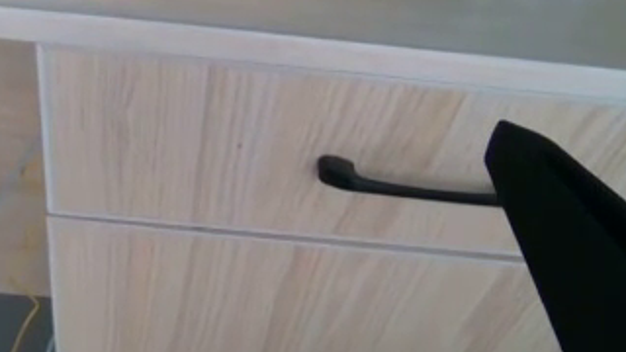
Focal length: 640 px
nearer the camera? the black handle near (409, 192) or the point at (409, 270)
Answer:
black handle near (409, 192)
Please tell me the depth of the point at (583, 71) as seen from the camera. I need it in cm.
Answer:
34.4
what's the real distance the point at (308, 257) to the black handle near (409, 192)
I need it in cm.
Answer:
8.9
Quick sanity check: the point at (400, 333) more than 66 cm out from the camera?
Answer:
no
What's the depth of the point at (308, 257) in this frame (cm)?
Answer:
42.7
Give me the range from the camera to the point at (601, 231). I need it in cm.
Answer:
10.4
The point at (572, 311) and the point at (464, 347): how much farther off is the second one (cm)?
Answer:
41.2
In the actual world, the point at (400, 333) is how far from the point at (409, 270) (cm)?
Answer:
7.7
